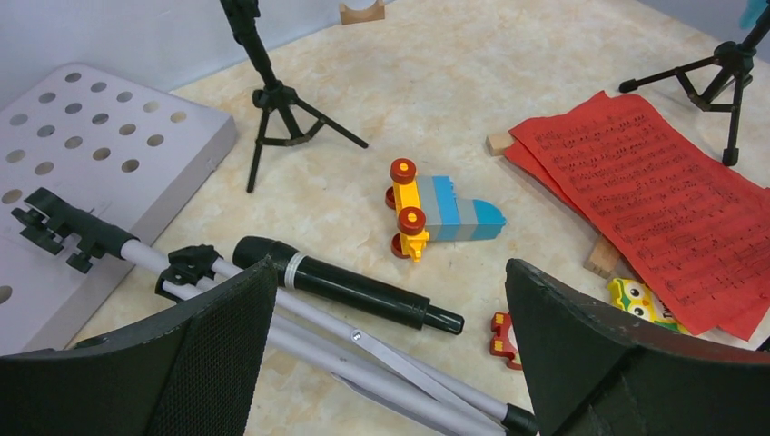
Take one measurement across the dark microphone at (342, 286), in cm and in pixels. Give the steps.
Real size ≈ 23.4 cm
Opposite edges: (236, 246), (460, 332)
Apparent size = √((460 - 236)² + (332 - 246)²) = 240 px
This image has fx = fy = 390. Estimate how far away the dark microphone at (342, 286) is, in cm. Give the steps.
Depth = focal length · real size / apparent size = 390 · 23.4 / 240 = 38.0 cm
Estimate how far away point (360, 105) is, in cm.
55.9
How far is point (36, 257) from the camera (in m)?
0.387
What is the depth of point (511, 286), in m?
0.141
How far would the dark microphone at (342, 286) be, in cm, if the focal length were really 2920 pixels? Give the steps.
Depth = focal length · real size / apparent size = 2920 · 23.4 / 240 = 284.7 cm
